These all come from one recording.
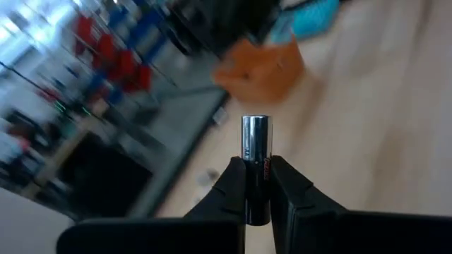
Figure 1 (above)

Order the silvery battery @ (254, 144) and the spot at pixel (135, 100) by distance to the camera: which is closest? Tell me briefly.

The silvery battery @ (254, 144), it seems.

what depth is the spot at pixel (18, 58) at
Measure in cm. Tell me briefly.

About 310.5 cm from the camera.

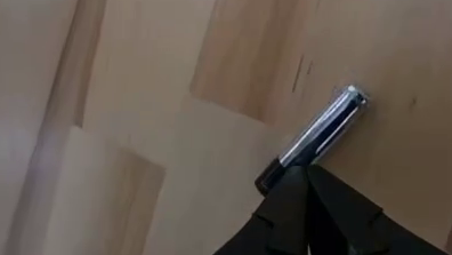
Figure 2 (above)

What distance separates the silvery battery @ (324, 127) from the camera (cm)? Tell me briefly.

10.8 cm from the camera.

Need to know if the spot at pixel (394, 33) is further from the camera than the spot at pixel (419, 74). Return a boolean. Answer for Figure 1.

True

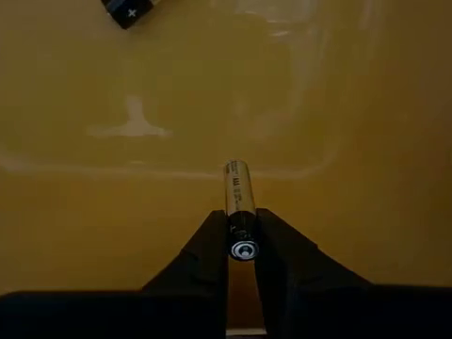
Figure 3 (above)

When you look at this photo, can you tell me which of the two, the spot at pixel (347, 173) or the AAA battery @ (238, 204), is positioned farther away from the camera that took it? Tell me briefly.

The spot at pixel (347, 173) is farther.

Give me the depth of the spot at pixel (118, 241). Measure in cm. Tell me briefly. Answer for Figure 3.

Maybe 11.7 cm.

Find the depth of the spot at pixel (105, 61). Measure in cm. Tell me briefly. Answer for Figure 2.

Somewhere near 14.3 cm.

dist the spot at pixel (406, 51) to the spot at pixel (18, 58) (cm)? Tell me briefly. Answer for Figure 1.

Estimated: 426.5 cm.

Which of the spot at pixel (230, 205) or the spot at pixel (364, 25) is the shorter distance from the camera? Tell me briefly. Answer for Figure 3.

It's the spot at pixel (230, 205).

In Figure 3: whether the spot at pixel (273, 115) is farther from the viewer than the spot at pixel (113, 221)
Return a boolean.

True

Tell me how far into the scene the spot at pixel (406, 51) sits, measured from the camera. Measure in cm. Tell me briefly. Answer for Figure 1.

Looks like 34.1 cm.

